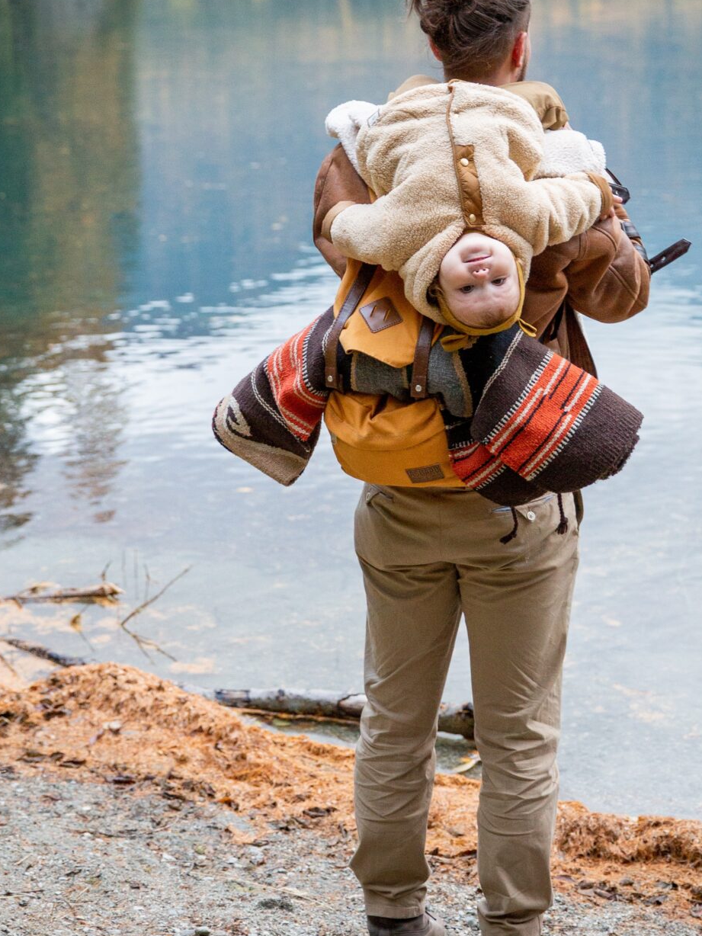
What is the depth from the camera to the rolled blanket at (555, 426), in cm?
248.4
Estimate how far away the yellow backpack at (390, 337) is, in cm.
254.5
